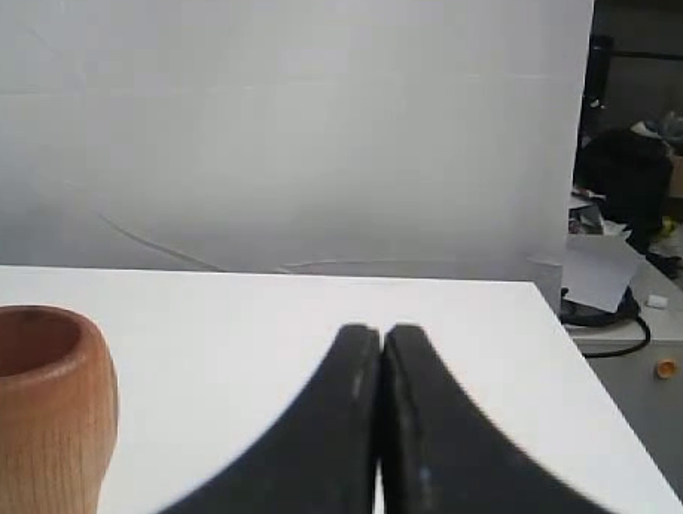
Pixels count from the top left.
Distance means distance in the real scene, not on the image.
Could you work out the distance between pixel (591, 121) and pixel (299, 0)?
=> Around 125.3 inches.
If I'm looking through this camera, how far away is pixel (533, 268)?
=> Around 32.9 inches.
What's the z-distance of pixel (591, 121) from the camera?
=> Around 142.0 inches.
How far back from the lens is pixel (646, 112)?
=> Around 141.5 inches.
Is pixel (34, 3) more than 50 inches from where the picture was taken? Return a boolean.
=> False
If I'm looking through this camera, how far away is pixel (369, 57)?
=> Around 29.6 inches.
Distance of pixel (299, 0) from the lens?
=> Around 28.8 inches.
